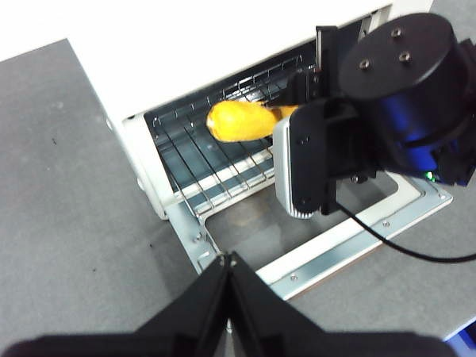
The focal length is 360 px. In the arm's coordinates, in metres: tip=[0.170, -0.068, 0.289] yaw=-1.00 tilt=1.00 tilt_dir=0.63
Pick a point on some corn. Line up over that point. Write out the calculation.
Corn: pixel (242, 120)
Where the gripper would land: below the image
Gap right in the image ≈ 0.002 m
Gap up in the image ≈ 0.186 m
Image right, in the arm's axes = (cos(yaw), sin(yaw)) = (cos(-1.00), sin(-1.00)) = (0.540, -0.841)
Image up, in the arm's axes = (-sin(yaw), cos(yaw)) = (0.841, 0.540)
Move = gap right × image right + gap up × image up = 0.002 × (0.540, -0.841) + 0.186 × (0.841, 0.540) = (0.158, 0.099) m
New position = tip + move = (0.170, -0.068) + (0.158, 0.099) = (0.328, 0.031) m
Length of the move = √(0.158² + 0.099²) = 0.186 m
Lined up already (within 0.02 m)? 0.186 ≥ 0.02, so no
